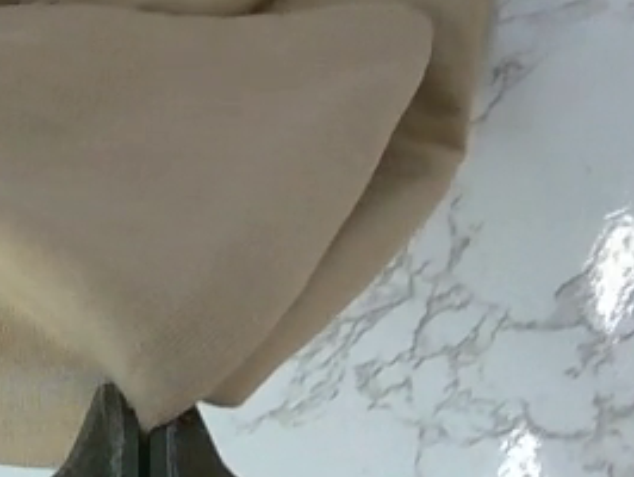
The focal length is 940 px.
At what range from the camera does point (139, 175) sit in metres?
0.18

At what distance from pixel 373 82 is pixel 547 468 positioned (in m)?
0.15

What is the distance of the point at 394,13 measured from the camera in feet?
0.97

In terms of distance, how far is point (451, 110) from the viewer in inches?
11.92

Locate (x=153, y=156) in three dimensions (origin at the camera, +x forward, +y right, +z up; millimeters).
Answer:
(195, -35, 17)

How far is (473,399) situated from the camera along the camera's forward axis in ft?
1.08

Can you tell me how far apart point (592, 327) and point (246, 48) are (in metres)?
0.14

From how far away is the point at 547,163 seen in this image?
1.023 feet

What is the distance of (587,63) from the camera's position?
12.01 inches

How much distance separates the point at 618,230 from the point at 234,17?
0.451 ft

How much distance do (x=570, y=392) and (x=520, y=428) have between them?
0.02 metres

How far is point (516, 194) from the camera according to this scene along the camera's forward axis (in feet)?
1.03

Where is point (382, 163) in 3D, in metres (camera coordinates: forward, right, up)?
(0.291, 0.019, 0.023)

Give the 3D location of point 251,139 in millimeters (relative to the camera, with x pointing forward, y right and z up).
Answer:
(212, -15, 22)

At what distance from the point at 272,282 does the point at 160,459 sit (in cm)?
5.8

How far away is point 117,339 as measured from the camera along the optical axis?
5.25 inches

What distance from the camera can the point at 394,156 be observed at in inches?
11.59

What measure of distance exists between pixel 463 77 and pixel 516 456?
0.13 metres
